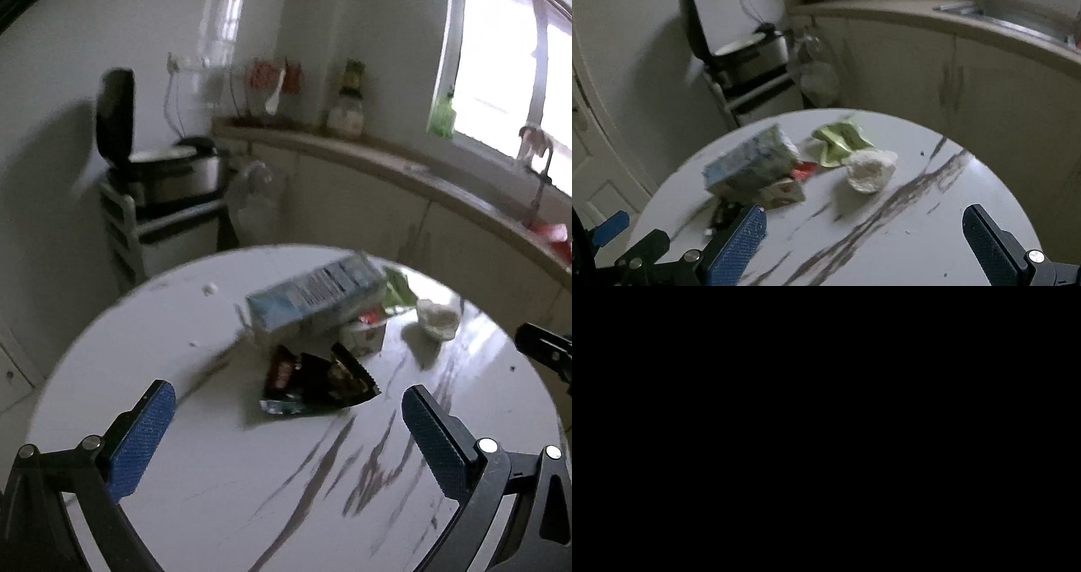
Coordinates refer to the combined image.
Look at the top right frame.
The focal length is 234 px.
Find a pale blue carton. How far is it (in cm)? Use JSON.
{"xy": [751, 160], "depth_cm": 24.1}
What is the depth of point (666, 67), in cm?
71.8
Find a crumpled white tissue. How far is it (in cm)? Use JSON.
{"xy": [869, 170], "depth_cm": 25.6}
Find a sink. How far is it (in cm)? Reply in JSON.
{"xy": [1009, 12], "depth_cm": 78.4}
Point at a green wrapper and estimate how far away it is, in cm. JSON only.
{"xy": [840, 141], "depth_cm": 31.8}
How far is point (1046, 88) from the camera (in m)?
0.411
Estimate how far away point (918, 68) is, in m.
0.674
